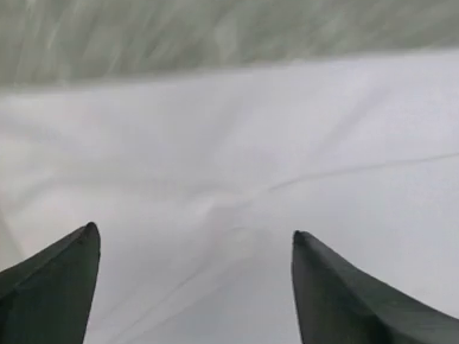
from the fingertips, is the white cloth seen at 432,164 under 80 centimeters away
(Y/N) Y
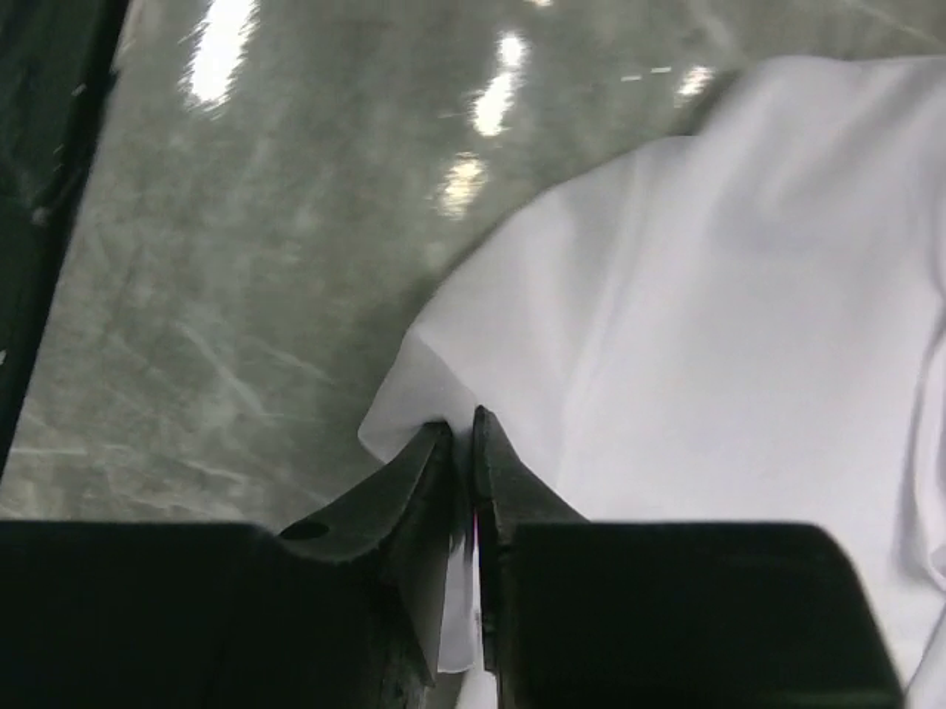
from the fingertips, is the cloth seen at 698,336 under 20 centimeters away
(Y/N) Y
